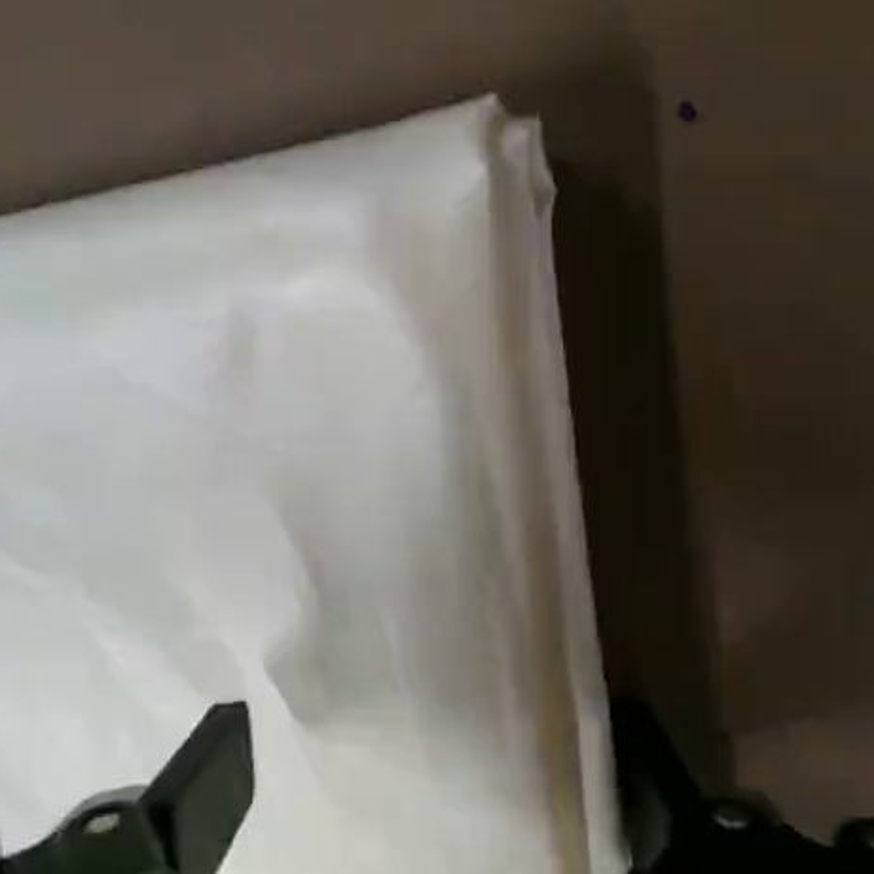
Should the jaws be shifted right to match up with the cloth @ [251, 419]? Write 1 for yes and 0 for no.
0

